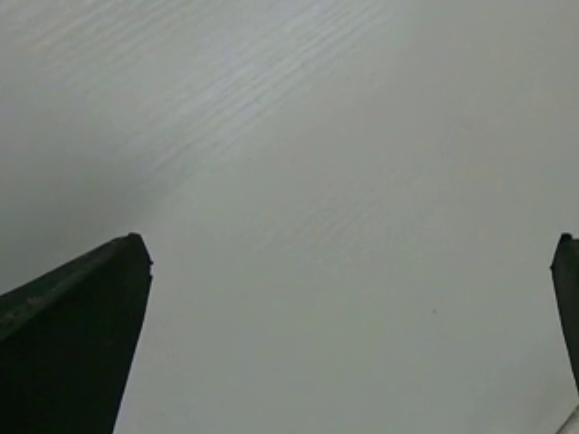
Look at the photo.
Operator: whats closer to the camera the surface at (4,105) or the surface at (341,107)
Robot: The surface at (4,105).
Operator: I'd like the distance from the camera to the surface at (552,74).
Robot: 33.6 cm.
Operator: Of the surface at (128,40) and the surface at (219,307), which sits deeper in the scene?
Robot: The surface at (219,307).
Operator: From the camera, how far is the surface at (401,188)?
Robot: 30.3 cm.
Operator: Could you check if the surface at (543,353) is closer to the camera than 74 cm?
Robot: Yes.
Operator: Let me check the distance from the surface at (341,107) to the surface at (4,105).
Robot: 11.8 cm.
